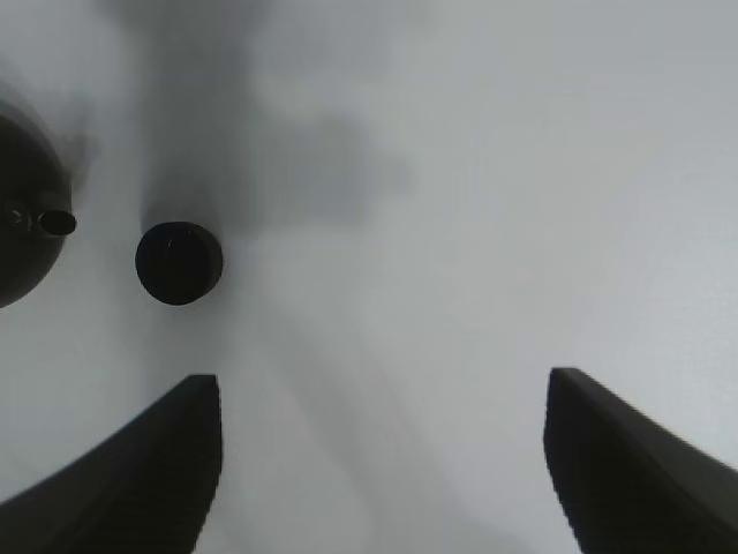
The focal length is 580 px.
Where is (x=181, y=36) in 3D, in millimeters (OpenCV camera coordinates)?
(-117, -137, 361)

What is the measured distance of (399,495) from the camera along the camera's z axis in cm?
38.1

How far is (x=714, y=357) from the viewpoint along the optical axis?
33.3cm

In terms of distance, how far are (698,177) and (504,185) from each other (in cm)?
10.3

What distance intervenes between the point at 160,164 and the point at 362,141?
135 mm

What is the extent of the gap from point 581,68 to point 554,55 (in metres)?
0.017

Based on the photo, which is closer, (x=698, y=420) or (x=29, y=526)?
(x=29, y=526)

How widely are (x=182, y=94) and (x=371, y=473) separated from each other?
274mm

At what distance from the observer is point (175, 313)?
391mm

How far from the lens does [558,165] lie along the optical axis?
332 millimetres

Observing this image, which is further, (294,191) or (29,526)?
(294,191)

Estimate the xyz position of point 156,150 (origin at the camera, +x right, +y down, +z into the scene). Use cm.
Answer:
(-13.8, -6.9, 37.6)

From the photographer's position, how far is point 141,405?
0.407 m

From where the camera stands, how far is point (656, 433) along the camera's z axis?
0.090m

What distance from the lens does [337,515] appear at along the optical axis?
39.1 cm

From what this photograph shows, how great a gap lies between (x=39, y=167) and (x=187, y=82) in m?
0.100

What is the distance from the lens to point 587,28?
12.49 inches

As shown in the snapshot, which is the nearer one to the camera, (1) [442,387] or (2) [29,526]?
(2) [29,526]

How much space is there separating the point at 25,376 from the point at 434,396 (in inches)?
11.54

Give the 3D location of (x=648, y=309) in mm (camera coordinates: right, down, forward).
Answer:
(161, 30, 336)

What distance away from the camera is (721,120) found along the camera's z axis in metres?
0.312
